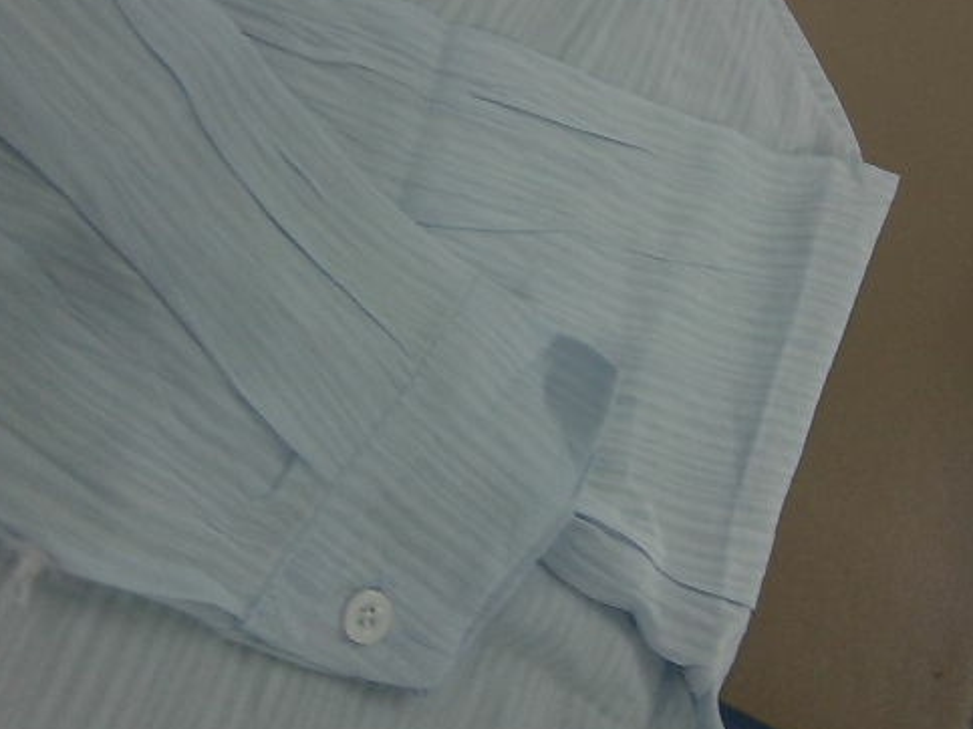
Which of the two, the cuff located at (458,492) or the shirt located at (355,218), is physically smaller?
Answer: The cuff.
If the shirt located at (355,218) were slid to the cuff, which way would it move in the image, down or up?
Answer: Down.
